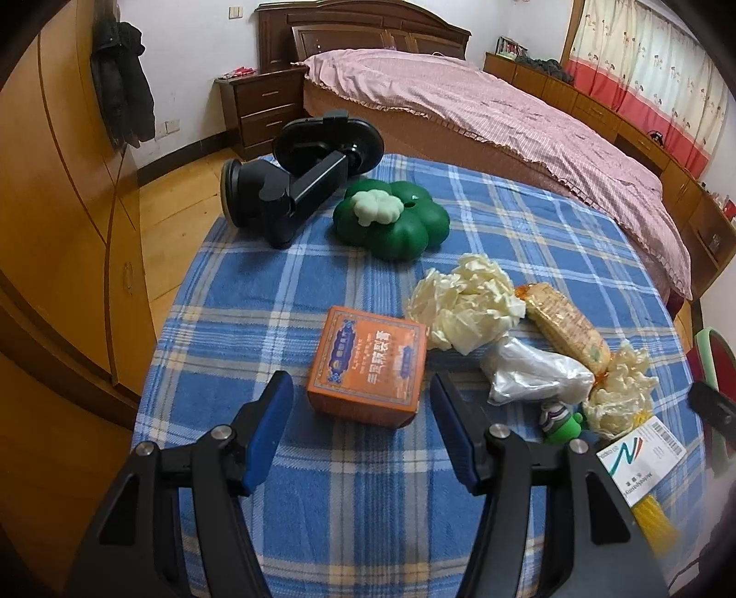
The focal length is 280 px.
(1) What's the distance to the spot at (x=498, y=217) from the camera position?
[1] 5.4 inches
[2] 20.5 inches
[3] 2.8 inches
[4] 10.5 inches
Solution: [4] 10.5 inches
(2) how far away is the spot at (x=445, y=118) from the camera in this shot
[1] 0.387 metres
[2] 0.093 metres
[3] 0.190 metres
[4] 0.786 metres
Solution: [4] 0.786 metres
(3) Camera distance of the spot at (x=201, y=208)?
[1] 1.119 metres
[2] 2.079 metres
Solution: [1] 1.119 metres
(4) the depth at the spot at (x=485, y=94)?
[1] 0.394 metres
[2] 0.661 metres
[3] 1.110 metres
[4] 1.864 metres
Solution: [3] 1.110 metres
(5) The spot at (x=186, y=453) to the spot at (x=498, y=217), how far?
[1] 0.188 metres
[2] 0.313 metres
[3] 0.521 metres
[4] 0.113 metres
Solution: [2] 0.313 metres
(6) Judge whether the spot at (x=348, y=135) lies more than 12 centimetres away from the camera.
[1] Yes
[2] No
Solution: [1] Yes
